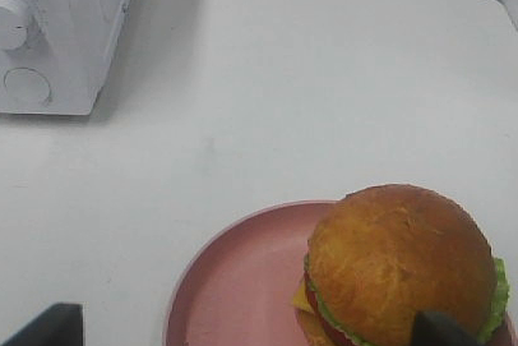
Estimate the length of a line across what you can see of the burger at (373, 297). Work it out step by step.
True size ≈ 11.7 cm
Opposite edges: (308, 343), (477, 226)
Size in pixels = sqrt((477 - 308)^2 + (343 - 226)^2) = 206 px
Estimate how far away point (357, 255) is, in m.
0.331
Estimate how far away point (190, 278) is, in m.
0.402
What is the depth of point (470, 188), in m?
0.490
